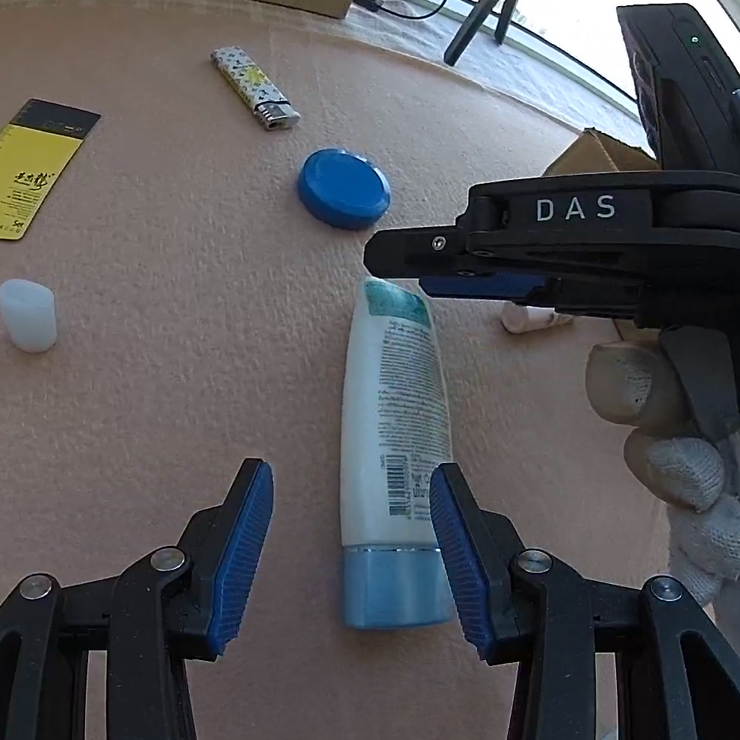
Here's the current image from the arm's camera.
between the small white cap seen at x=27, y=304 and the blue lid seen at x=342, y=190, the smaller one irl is the small white cap.
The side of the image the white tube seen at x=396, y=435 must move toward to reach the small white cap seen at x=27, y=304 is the left.
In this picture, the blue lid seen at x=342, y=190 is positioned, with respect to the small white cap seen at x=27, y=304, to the right.
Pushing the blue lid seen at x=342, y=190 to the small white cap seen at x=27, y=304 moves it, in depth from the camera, closer
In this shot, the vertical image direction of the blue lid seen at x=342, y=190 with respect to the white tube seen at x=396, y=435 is up.
